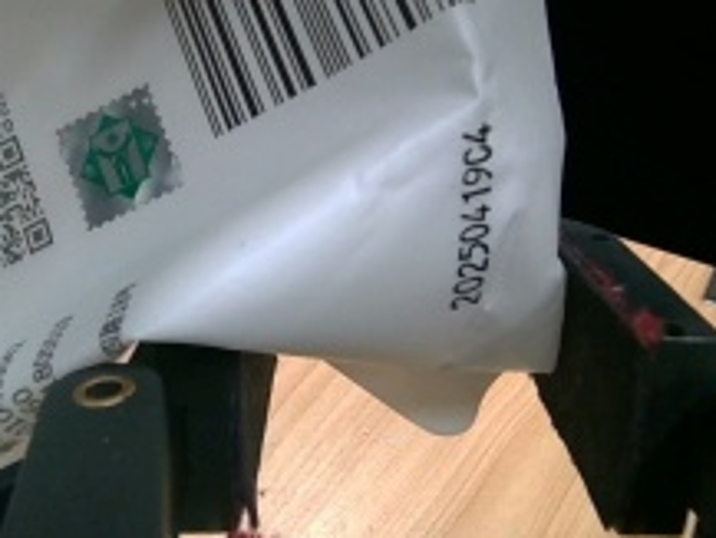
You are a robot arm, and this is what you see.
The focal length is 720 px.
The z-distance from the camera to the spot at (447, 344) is 8.0 centimeters.
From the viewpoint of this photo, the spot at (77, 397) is 6.7 centimeters away.
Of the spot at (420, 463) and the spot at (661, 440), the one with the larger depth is the spot at (420, 463).
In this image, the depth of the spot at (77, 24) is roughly 7.2 centimeters.
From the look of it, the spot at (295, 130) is 7.2 centimeters from the camera.
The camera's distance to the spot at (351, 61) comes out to 7.0 centimeters.
